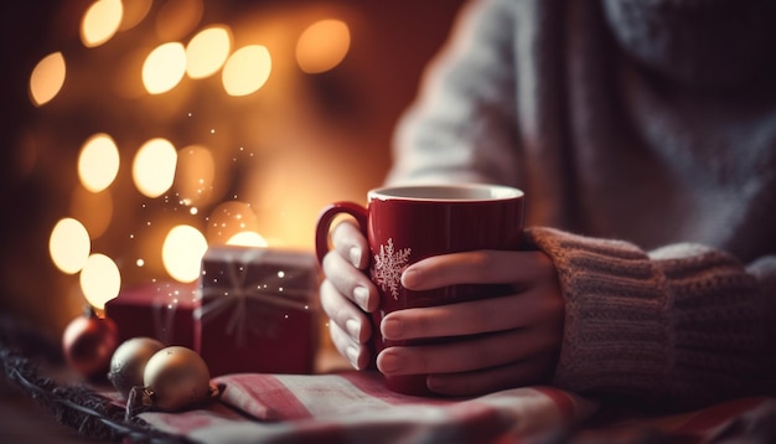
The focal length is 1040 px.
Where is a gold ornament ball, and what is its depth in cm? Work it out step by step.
Pixel: (177, 378)
Edge pixels: (145, 367), (215, 392)
Size in the image = √((215 - 145)² + (392 - 367)²) = 74 px
True size ≈ 4.0 cm
Distance = focal length · true size / size in the image = 1040 · 4.0 / 74 = 56.2 cm
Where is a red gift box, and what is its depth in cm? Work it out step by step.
Pixel: (257, 310)
Edge pixels: (255, 247), (259, 372)
Size in the image = √((259 - 255)² + (372 - 247)²) = 125 px
True size ≈ 7.7 cm
Distance = focal length · true size / size in the image = 1040 · 7.7 / 125 = 64.1 cm
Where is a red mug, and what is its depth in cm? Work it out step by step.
Pixel: (422, 238)
Edge pixels: (372, 315), (506, 186)
Size in the image = √((506 - 372)² + (315 - 186)²) = 186 px
True size ≈ 10.2 cm
Distance = focal length · true size / size in the image = 1040 · 10.2 / 186 = 57.0 cm
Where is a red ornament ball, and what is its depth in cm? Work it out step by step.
Pixel: (89, 344)
Edge pixels: (87, 377), (92, 309)
Size in the image = √((92 - 87)² + (377 - 309)²) = 68 px
True size ≈ 4.3 cm
Distance = focal length · true size / size in the image = 1040 · 4.3 / 68 = 65.8 cm
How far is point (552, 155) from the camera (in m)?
0.85
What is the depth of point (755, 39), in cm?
75.4
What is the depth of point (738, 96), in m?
0.79
